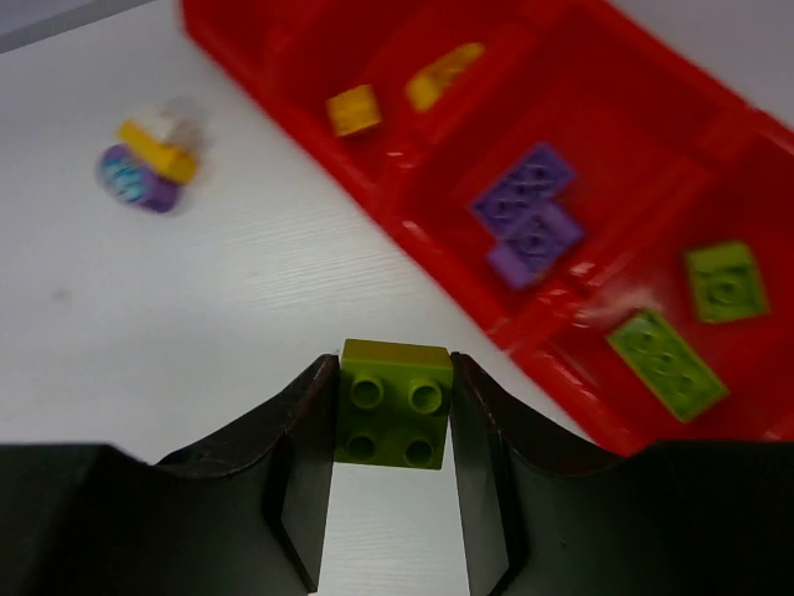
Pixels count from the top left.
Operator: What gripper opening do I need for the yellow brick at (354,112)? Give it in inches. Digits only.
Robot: 1.4
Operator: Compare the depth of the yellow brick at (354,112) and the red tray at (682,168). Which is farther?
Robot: yellow brick
